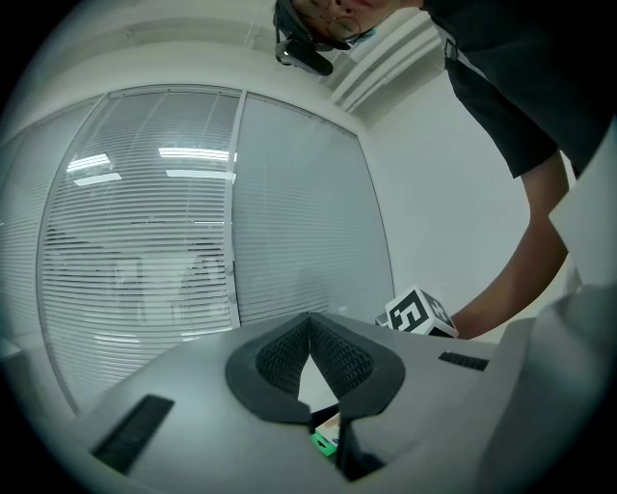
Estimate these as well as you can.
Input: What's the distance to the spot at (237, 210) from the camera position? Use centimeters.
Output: Approx. 56.9 centimeters.
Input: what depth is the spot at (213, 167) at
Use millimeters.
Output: Approx. 541 millimeters.
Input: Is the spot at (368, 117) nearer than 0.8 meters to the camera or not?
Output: Nope.
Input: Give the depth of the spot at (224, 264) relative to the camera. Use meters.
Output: Approx. 0.505 meters.
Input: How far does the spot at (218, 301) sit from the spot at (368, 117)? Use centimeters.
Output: Approx. 196.9 centimeters.
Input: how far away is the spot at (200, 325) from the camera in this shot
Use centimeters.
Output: Approx. 42.3 centimeters.
